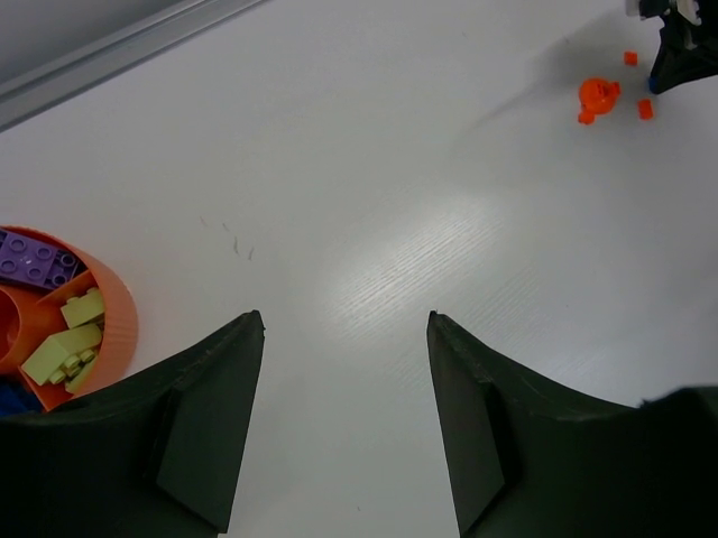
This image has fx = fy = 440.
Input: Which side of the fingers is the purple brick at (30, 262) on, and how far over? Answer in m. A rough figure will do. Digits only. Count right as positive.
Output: -0.23
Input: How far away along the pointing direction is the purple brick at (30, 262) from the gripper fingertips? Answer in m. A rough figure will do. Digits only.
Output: 0.13
